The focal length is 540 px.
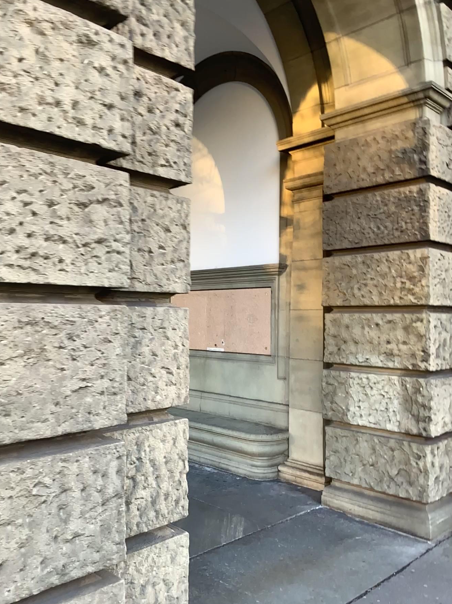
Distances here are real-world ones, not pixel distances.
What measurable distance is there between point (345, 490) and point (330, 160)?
9.59 ft

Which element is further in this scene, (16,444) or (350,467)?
(350,467)

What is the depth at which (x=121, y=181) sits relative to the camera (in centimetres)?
204

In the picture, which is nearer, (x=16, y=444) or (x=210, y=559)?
(x=16, y=444)

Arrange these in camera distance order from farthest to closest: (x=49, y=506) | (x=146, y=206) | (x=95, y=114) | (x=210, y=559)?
(x=210, y=559)
(x=146, y=206)
(x=95, y=114)
(x=49, y=506)

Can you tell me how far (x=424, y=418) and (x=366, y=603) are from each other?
1540mm

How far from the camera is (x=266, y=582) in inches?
135

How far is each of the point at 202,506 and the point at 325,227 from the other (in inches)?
108

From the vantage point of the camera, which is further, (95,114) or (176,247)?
(176,247)

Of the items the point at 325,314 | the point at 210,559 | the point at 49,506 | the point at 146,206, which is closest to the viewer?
the point at 49,506

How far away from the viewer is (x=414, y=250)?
433cm

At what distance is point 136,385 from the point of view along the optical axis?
85.0 inches

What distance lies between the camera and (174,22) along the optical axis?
2.40 m

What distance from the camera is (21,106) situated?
1.75 meters

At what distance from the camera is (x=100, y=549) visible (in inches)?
77.1

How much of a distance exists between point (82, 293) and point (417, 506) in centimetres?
348

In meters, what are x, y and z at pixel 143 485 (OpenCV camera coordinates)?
(-0.35, 0.78, 2.29)

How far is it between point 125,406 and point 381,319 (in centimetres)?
296

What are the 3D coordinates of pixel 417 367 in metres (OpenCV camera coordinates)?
(1.51, 0.52, 4.30)

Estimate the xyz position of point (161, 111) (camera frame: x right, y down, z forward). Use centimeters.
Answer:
(-28, -84, 240)

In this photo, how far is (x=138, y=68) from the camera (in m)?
2.30

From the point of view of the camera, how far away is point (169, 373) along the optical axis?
241 cm

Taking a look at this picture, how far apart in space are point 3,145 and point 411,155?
11.4ft
